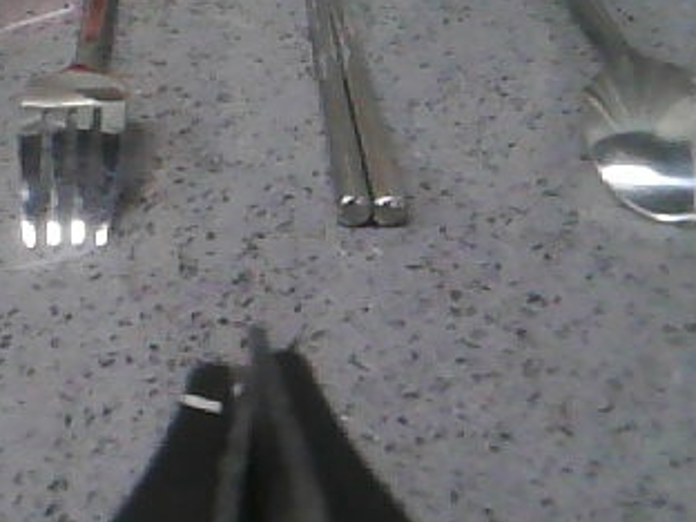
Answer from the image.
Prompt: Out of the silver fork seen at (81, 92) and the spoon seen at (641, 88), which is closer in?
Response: silver fork

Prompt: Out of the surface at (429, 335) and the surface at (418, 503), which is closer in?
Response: surface at (418, 503)

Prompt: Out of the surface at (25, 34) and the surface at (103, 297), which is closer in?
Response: surface at (103, 297)

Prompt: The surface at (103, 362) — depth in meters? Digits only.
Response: 0.197

